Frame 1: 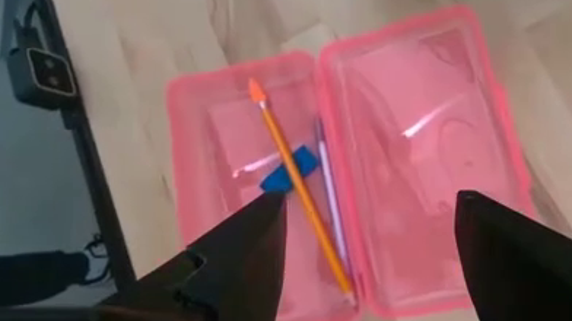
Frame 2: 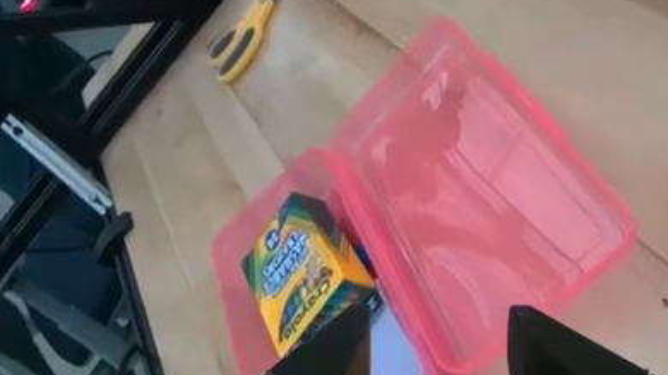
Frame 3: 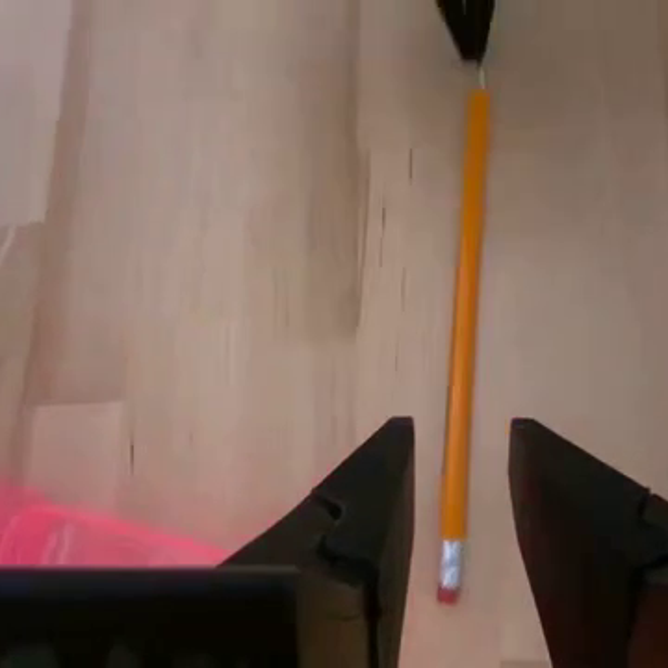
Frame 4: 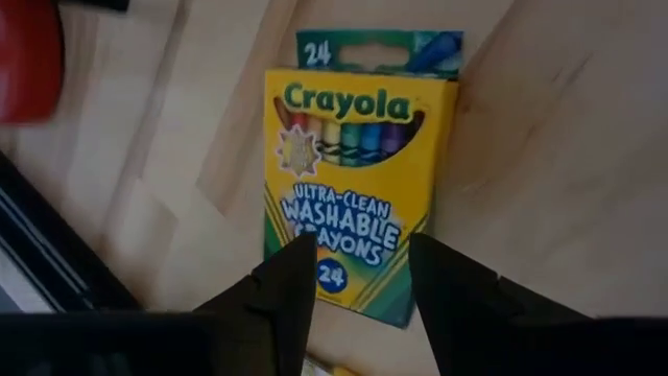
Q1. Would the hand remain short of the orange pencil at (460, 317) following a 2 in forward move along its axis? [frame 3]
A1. yes

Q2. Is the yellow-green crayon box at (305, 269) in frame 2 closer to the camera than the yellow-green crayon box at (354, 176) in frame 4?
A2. no

